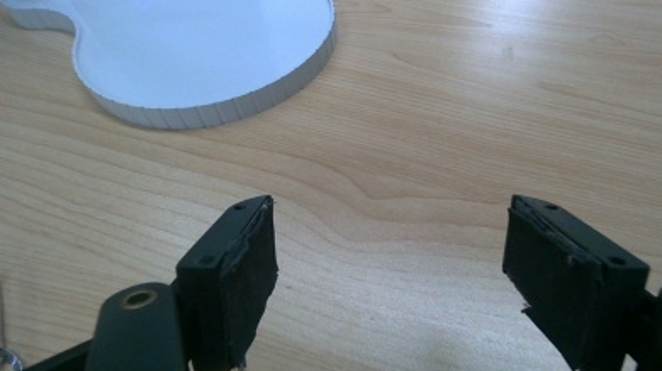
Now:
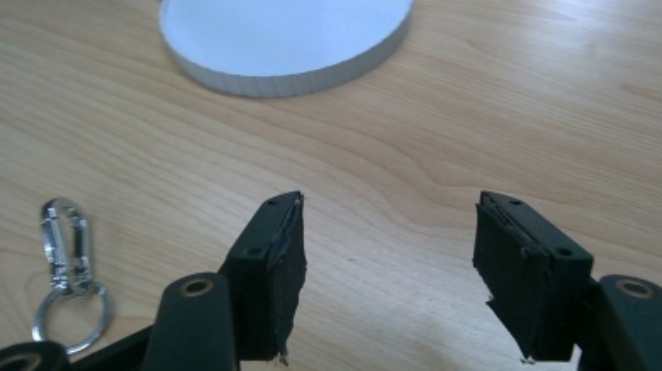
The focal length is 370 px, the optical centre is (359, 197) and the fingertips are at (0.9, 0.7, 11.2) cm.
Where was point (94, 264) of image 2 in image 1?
[6, 329]
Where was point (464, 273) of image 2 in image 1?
[403, 286]
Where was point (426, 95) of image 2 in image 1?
[355, 111]
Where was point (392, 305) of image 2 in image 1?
[333, 329]
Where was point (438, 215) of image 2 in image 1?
[374, 230]
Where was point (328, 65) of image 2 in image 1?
[254, 89]
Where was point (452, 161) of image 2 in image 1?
[384, 174]
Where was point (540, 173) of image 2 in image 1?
[470, 176]
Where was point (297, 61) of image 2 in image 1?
[221, 89]
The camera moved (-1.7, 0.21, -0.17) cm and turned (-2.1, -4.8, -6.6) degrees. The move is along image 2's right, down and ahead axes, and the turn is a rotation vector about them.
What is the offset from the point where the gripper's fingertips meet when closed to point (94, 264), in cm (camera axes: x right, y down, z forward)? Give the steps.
In image 1: (6, 329)
Lens distortion: small
Without the rotation = (6, 329) rotated by (2.1, 4.8, 6.6) degrees = (53, 269)
Parallax in x = 53 - 94 = -41 px
Pixels from centre = 53 - 359 = -306 px
Depth = (focal length × move right - pixels from centre × move ahead) / parallax = (370 × (-1.7) - (-306) × (-0.17)) / (-41) = (-629 - 52.02) / (-41) = -681.02 / (-41) = 16.6 cm
Right of the camera = (x - centre x) × depth / focal length = (94 - 359) × 16.6 / 370 = -11.9 cm
Down from the camera = (y - centre y) × depth / focal length = (264 - 197) × 16.6 / 370 = 3.0 cm
Offset = (right, down, depth) - fingertips = (-11.9, 3.0, 16.6) - (0.9, 0.7, 11.2) = (-12.8, 2.3, 5.4) cm
Would the fingertips close on that exact spot? no
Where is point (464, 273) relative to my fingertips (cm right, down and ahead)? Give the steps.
In image 1: (403, 286)
Lens distortion: small
Without the rotation = (403, 286) rotated by (2.1, 4.8, 6.6) degrees = (424, 279)
Parallax in x = 424 - 464 = -40 px
Pixels from centre = 424 - 359 = 65 px
Depth = (focal length × move right - pixels from centre × move ahead) / parallax = (370 × (-1.7) - 65 × (-0.17)) / (-40) = (-629 - (-11.05)) / (-40) = -617.95 / (-40) = 15.4 cm
Right of the camera = (x - centre x) × depth / focal length = (464 - 359) × 15.4 / 370 = 4.4 cm
Down from the camera = (y - centre y) × depth / focal length = (273 - 197) × 15.4 / 370 = 3.2 cm
Offset = (right, down, depth) - fingertips = (4.4, 3.2, 15.4) - (0.9, 0.7, 11.2) = (3.5, 2.5, 4.2) cm
Would the fingertips close on that exact spot? no
